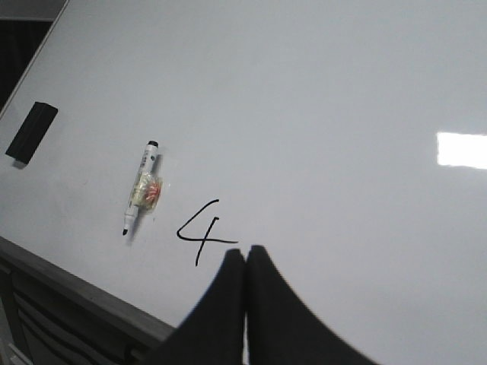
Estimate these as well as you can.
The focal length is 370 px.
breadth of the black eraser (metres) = 0.047
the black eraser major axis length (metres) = 0.141
